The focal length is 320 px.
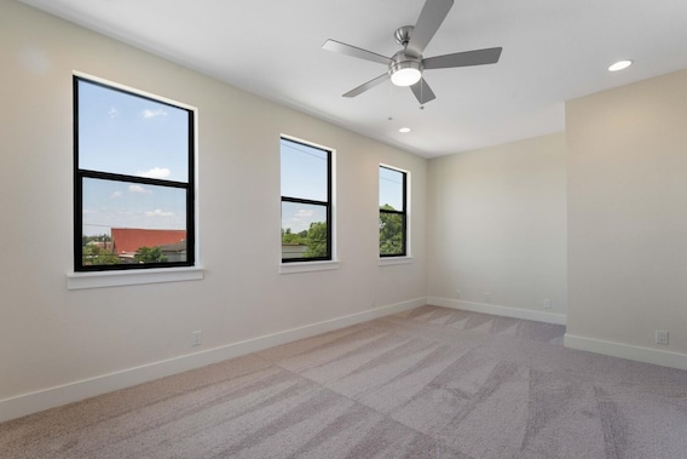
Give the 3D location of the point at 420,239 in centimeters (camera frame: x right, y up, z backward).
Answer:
(140, -19, -580)

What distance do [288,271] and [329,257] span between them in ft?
2.56

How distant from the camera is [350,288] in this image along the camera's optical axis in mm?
4403

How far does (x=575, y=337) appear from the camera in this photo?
3.47m

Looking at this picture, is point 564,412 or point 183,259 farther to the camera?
point 183,259

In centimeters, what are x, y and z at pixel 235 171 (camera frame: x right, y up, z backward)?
(-110, 58, -319)

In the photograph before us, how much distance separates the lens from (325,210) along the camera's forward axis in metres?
4.25

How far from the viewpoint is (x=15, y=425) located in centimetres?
193

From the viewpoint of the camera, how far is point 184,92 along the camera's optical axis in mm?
2877

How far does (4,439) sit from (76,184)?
1.67 meters

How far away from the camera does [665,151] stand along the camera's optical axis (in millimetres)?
3045

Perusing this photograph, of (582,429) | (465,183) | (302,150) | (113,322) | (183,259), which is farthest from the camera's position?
(465,183)

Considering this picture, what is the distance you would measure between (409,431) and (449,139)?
4176mm

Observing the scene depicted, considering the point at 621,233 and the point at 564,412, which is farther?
the point at 621,233

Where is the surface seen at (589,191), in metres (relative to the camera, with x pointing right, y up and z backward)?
(2.65, 0.40, -3.45)

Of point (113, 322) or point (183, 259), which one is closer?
point (113, 322)

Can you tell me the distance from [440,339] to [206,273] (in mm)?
2742

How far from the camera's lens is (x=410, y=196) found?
5.66m

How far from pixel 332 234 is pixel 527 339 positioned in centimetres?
273

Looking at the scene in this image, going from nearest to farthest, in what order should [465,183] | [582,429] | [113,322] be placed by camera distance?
1. [582,429]
2. [113,322]
3. [465,183]

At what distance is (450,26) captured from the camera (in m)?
2.32

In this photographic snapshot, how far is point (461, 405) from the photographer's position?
2246 millimetres

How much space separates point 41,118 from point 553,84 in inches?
171
